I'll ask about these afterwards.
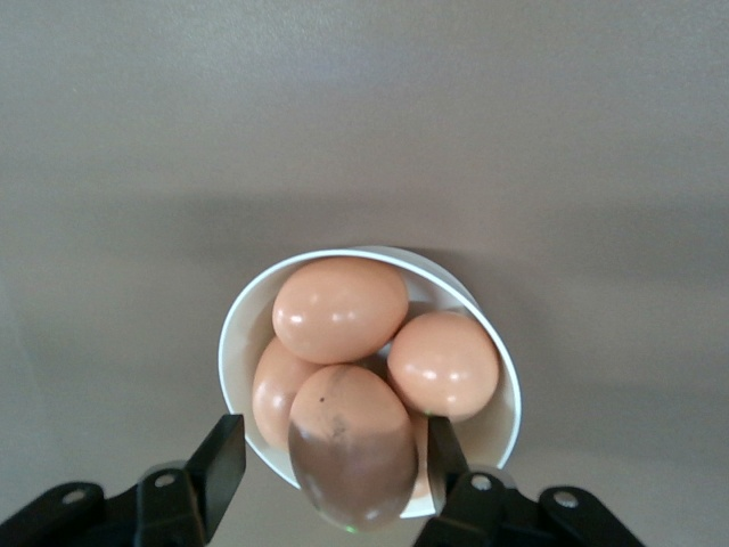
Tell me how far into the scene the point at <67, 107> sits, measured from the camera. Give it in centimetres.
21.4
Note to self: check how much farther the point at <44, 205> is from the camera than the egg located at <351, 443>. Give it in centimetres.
10.2
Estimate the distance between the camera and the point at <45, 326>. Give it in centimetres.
27.2
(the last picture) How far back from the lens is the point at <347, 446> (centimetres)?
13.7
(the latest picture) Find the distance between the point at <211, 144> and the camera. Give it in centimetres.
20.2
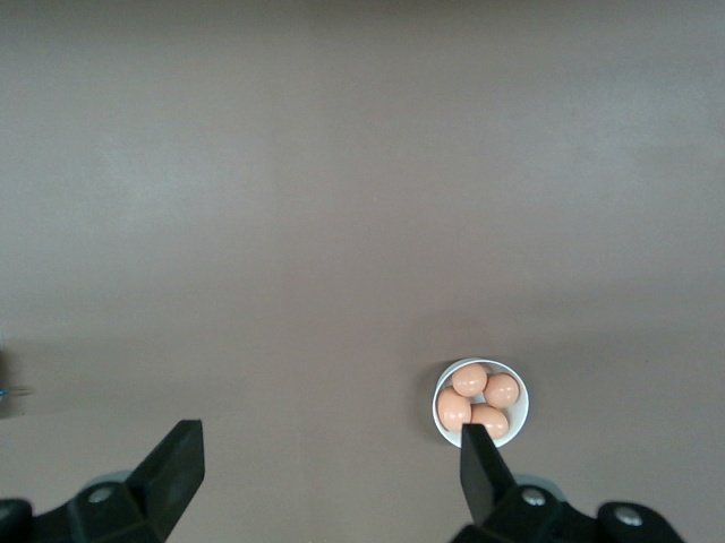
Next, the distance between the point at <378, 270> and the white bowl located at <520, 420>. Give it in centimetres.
26.1
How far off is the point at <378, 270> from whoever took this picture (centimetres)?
56.7
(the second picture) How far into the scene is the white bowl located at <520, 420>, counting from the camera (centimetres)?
55.3
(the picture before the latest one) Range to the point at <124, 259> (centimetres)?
23.7
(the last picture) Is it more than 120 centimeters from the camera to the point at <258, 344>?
No.
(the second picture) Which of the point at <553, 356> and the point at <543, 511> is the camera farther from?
point at <553, 356>
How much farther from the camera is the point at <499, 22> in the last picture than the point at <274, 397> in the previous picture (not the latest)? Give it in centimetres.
35.2
